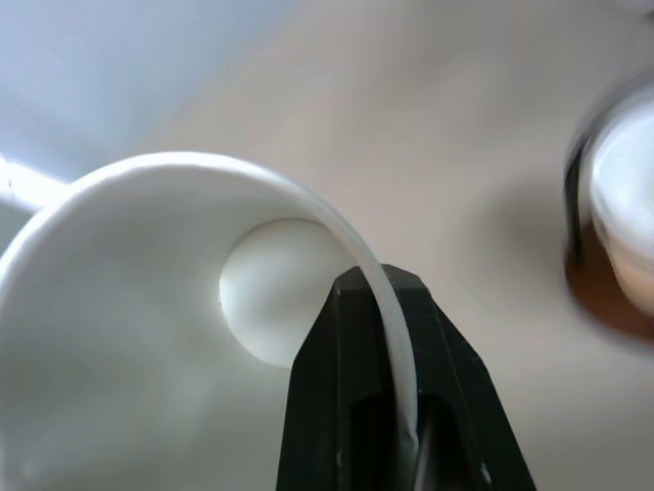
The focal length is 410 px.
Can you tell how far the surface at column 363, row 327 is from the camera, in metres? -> 0.064 metres
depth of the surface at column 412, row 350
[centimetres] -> 6.1 centimetres
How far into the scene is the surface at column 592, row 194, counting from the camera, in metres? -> 0.177 metres
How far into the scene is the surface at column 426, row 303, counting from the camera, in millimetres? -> 67 millimetres
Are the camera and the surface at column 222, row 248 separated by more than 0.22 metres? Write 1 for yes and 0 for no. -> 0
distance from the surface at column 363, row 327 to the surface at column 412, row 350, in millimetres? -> 8 millimetres
